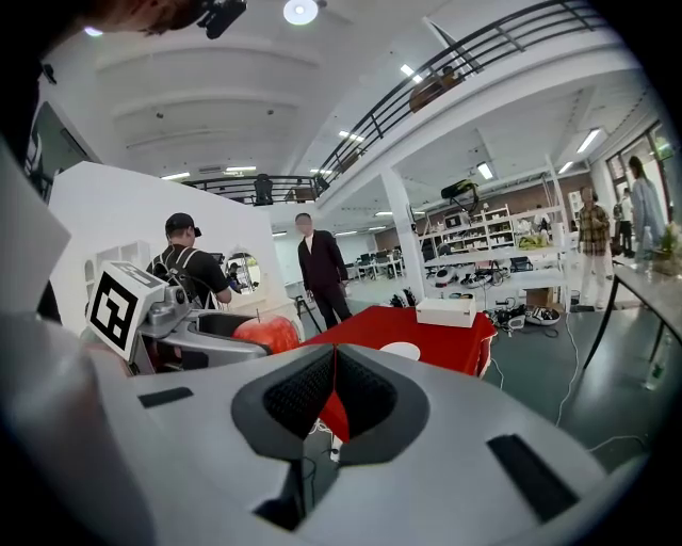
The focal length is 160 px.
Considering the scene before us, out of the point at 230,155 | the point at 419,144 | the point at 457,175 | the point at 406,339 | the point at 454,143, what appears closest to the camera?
the point at 406,339

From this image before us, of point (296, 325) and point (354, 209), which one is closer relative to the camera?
point (296, 325)

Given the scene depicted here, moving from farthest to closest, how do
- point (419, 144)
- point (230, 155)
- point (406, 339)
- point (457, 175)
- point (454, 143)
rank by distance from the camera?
point (230, 155) → point (457, 175) → point (454, 143) → point (419, 144) → point (406, 339)

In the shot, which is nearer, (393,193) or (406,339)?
(406,339)

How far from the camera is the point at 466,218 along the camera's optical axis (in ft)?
6.125

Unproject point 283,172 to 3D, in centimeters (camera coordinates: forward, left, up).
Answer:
(620.1, 239.8, 415.6)

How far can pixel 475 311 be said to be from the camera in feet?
1.931

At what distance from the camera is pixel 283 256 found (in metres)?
5.021

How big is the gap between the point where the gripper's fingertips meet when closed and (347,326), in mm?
825

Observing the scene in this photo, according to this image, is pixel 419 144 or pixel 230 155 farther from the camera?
pixel 230 155

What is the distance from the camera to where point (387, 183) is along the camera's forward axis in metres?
2.417

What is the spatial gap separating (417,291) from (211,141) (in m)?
7.040

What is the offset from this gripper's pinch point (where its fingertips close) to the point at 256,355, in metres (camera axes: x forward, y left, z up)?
(0.016, 0.066, -0.023)

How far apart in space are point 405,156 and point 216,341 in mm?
2768

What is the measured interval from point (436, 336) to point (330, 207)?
3.799 meters

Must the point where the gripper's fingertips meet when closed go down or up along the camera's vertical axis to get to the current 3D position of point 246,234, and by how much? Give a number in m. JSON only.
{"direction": "up", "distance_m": 0.522}

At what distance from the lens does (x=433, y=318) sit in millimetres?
643

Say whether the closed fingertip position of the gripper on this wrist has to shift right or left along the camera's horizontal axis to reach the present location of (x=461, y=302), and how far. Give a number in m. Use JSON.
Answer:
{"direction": "right", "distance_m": 0.548}

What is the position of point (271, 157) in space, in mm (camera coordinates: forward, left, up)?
(5463, 2737, 4454)

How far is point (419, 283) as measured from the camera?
7.903ft

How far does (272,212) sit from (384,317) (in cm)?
376.0

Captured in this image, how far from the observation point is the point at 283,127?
408.7 cm

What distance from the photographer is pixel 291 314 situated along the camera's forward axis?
1.876 meters

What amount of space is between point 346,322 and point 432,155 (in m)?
3.266

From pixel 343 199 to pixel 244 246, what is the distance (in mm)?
2351

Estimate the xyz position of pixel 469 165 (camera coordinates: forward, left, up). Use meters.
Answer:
(2.749, -2.989, 2.359)

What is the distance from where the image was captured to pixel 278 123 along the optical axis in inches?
152.22
